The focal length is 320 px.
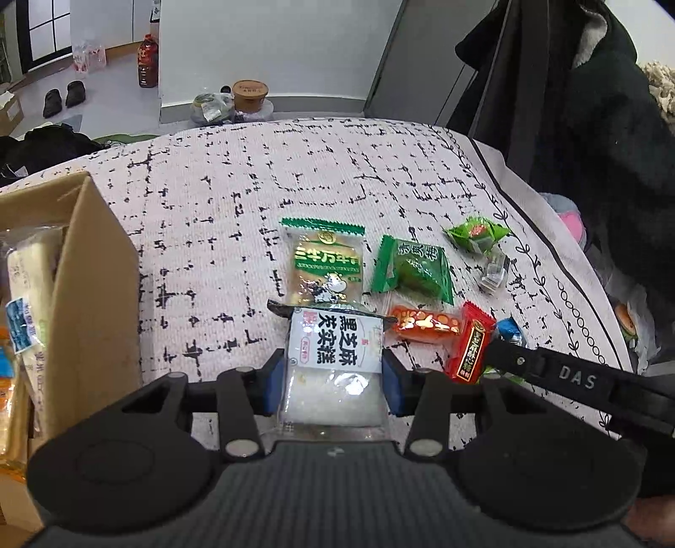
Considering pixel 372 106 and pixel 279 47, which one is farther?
pixel 372 106

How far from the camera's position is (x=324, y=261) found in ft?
0.690

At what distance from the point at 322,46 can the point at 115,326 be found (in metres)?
1.304

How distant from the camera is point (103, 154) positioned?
249 mm

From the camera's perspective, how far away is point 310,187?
27.3cm

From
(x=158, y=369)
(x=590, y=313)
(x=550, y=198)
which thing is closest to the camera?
(x=158, y=369)

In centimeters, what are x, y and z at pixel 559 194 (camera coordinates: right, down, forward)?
(27.3, -10.6, 30.0)

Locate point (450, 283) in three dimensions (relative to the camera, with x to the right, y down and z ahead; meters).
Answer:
(0.086, 0.001, 0.222)

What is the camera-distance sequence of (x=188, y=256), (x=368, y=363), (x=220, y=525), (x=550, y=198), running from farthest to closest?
(x=550, y=198)
(x=188, y=256)
(x=368, y=363)
(x=220, y=525)

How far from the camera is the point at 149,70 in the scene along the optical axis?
3.434 ft

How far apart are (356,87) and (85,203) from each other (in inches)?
55.67

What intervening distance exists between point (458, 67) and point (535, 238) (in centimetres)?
85.7

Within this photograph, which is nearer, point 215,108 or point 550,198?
point 550,198

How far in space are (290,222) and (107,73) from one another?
80.40 inches

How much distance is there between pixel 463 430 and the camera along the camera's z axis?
7.30 inches

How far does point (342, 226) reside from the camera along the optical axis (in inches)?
9.28

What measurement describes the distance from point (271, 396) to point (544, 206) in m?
0.354

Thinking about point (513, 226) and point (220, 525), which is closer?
point (220, 525)

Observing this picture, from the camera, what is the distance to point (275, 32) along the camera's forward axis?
889 millimetres

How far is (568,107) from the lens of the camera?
261 mm

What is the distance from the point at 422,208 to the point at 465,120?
0.368 metres

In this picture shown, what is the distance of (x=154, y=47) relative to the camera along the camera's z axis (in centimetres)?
96.4

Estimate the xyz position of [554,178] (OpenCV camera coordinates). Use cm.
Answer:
(27.5, -12.9, 30.7)
